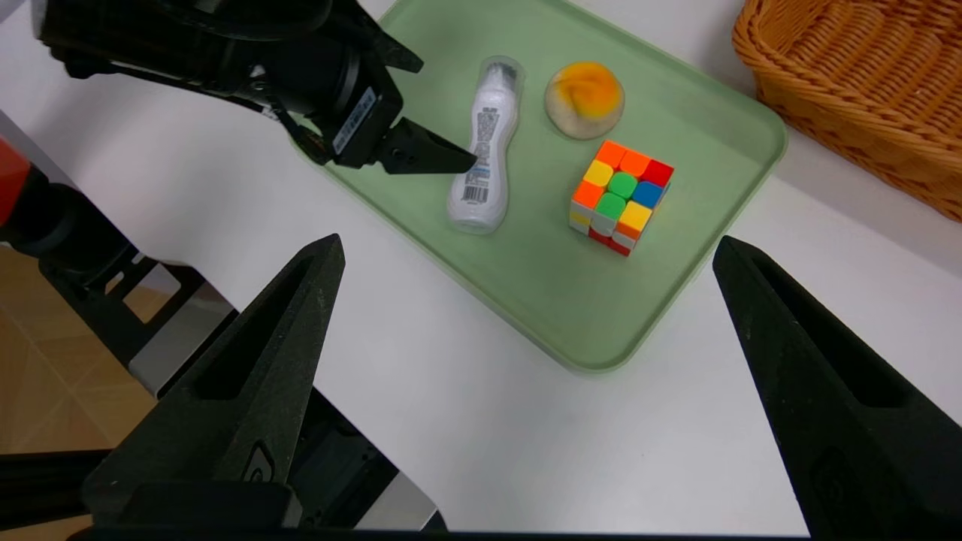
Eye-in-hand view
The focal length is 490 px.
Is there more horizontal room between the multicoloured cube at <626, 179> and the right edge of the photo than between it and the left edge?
No.
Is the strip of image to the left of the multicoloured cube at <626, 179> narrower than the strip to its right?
No.
